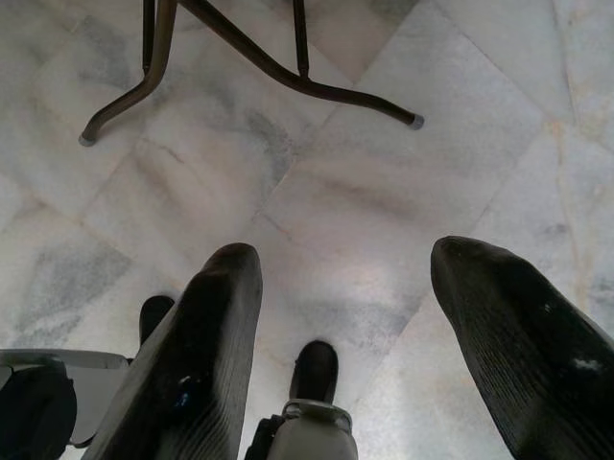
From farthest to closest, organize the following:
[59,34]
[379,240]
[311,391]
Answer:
[59,34], [379,240], [311,391]

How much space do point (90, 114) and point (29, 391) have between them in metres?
0.601

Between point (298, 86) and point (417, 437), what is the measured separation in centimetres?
57.7

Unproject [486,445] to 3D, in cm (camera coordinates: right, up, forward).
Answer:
(28.4, -34.3, 61.5)

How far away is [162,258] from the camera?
2.255 ft

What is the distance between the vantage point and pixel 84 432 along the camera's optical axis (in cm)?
36.5

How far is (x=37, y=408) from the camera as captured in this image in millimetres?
312

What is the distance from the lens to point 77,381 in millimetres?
356

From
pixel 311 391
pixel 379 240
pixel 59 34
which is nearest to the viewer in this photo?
pixel 311 391

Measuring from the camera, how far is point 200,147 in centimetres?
72.1

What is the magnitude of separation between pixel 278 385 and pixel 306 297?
0.498ft

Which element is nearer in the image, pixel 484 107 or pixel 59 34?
pixel 484 107

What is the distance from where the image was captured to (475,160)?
696 millimetres

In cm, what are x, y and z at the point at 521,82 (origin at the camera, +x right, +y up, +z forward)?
(39.8, 27.3, 72.0)

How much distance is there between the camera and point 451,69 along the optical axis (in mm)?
729

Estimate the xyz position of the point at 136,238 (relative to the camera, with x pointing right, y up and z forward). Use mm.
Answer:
(-308, -17, 697)

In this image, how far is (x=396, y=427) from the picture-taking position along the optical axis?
62.6 cm

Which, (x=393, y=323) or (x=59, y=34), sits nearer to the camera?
(x=393, y=323)

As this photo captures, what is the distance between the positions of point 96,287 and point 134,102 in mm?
330

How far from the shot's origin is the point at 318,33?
0.747 meters

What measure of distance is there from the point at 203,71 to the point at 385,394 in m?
0.672

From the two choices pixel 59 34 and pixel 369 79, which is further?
pixel 59 34

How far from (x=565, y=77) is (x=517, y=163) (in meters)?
0.198
